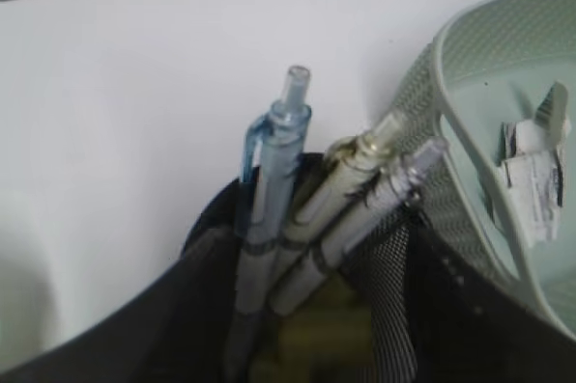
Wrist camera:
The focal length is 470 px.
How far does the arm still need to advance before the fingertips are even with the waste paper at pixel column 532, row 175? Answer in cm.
Something like 14.0 centimeters.

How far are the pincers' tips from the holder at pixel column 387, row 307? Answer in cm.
About 5.0 centimeters straight-line.

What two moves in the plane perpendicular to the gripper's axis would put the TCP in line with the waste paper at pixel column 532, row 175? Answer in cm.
Go 12.1 centimeters to the right and 4.5 centimeters down.

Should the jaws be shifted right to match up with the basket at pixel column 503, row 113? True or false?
True

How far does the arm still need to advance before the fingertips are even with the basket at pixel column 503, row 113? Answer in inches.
Around 7.1 inches to go.

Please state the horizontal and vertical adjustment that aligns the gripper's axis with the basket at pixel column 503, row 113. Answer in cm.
The sideways and vertical offset from the gripper's axis to the basket at pixel column 503, row 113 is 11.6 centimeters to the right and 2.2 centimeters down.

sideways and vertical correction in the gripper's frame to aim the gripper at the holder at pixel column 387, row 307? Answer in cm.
To line the gripper up with the holder at pixel column 387, row 307 in its own frame, it should move 2.3 centimeters to the right and 3.7 centimeters down.

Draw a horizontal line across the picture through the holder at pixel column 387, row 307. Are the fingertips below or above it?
In the picture, the fingertips are above the holder at pixel column 387, row 307.

